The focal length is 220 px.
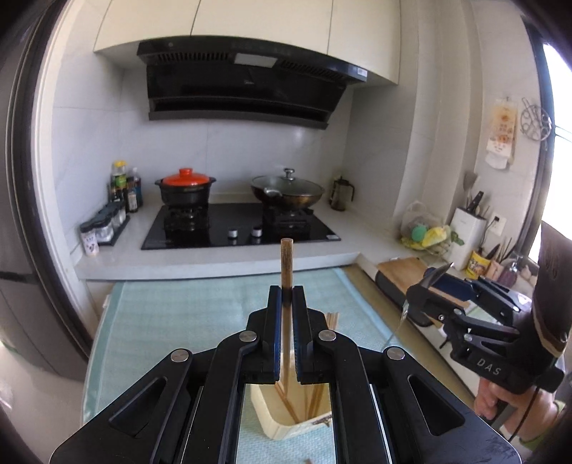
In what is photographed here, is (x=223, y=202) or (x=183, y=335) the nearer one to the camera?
(x=183, y=335)

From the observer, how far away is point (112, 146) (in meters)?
0.727

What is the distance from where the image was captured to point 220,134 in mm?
965

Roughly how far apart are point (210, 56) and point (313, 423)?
1032 millimetres

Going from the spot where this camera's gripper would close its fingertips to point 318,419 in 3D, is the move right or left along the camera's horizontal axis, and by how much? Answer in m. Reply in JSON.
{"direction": "right", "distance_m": 0.047}

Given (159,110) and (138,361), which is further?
(159,110)

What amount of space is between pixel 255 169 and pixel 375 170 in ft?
1.986

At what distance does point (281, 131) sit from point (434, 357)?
1148 millimetres

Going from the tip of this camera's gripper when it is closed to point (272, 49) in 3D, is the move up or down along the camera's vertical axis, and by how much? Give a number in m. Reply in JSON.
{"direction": "up", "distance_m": 0.677}

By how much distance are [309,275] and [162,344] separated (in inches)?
19.60

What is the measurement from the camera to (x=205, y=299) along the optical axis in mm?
560

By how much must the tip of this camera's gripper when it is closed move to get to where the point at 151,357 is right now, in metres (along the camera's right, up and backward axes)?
(-0.289, -0.230, -0.232)

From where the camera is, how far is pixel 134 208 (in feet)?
2.825

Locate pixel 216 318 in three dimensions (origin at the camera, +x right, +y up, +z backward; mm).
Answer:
(-171, -207, -512)

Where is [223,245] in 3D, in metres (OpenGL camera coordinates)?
(-0.203, -0.031, -0.720)

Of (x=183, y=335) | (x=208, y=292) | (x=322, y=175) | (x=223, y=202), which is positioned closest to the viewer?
(x=183, y=335)

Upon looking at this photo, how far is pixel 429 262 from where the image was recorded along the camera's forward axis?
30.14 inches

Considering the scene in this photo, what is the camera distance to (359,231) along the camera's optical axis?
97.2cm

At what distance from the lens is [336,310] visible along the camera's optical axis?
58.7 cm

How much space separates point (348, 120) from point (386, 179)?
0.476 meters

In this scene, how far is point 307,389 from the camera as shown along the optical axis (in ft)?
1.038

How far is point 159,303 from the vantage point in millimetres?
508

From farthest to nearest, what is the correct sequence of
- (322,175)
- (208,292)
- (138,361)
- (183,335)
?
(322,175) > (208,292) > (183,335) > (138,361)

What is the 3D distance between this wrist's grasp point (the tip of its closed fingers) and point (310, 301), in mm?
510

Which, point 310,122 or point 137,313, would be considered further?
point 310,122

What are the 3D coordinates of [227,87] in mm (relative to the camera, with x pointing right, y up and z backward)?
(-233, 616, -745)

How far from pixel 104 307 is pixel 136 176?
66.9 cm
